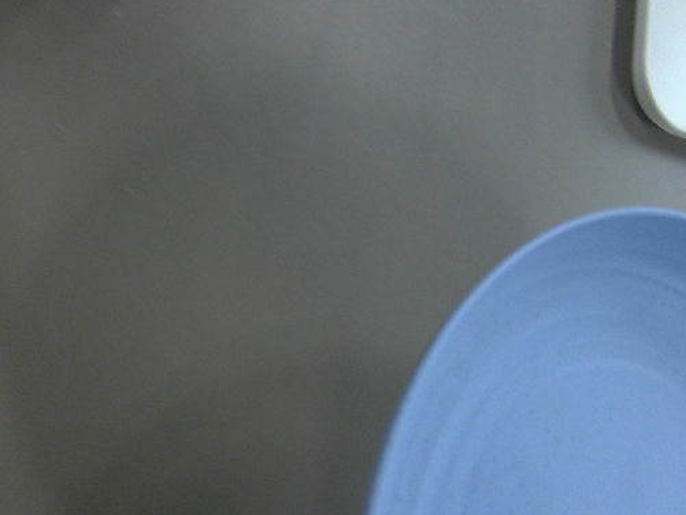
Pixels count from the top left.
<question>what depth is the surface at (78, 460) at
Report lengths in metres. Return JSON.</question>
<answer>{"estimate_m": 0.216}</answer>
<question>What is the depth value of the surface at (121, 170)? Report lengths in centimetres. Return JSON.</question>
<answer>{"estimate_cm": 23.2}</answer>
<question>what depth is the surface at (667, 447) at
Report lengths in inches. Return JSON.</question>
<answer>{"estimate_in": 9.1}</answer>
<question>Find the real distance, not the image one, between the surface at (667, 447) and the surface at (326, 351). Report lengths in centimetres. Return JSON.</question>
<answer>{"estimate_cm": 12.9}</answer>
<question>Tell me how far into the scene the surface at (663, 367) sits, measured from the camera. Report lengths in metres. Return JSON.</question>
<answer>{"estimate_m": 0.235}</answer>
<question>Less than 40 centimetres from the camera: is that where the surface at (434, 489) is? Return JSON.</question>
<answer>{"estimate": true}</answer>
